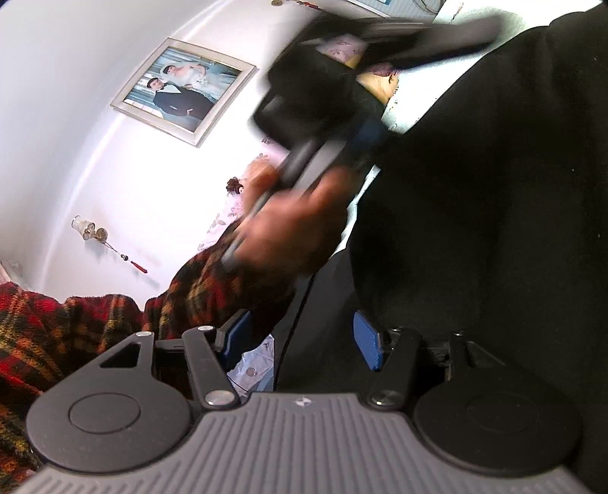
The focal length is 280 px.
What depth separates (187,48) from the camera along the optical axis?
1.594 m

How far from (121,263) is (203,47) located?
1653 mm

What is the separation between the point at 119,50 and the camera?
1311mm

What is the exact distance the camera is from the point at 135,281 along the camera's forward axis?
1.507 metres

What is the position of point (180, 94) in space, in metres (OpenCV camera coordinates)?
(-0.862, -1.055, 1.575)

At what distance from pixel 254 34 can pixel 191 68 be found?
54.6 cm

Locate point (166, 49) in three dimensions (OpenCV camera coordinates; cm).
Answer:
(-108.7, -154.6, 157.2)

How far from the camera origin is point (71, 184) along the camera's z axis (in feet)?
4.715

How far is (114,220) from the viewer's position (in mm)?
1498

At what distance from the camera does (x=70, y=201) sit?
4.721ft

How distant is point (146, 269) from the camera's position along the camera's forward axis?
4.964 ft

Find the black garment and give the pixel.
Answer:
(494, 209)

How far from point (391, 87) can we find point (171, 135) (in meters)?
1.335

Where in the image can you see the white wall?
[76, 133]

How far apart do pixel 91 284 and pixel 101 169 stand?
778 millimetres

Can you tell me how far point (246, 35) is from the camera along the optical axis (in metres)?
1.655
